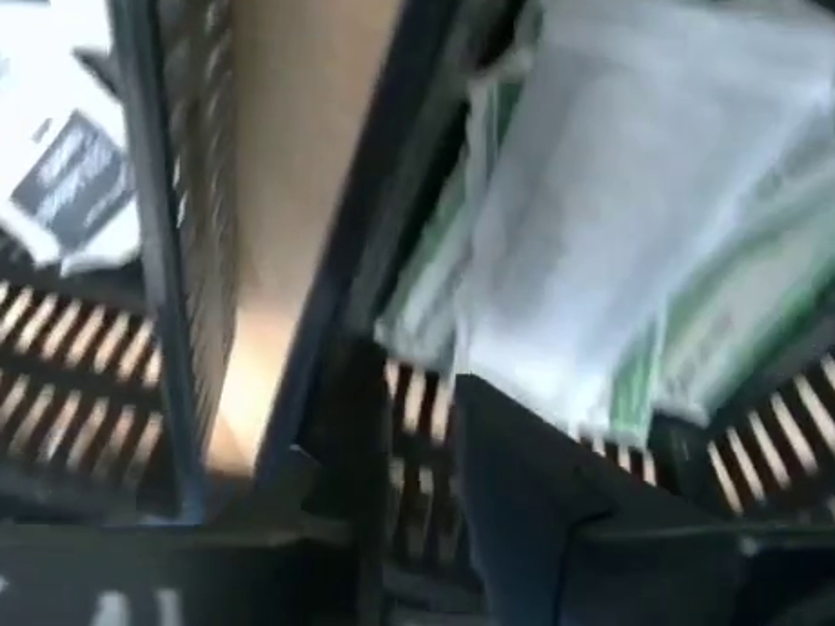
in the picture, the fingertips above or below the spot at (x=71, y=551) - Above
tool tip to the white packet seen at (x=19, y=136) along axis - 32 millimetres
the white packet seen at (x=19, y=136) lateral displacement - Left by 86 millimetres
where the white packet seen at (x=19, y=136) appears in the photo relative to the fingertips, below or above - Above
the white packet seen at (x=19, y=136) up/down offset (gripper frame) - Up by 47 millimetres
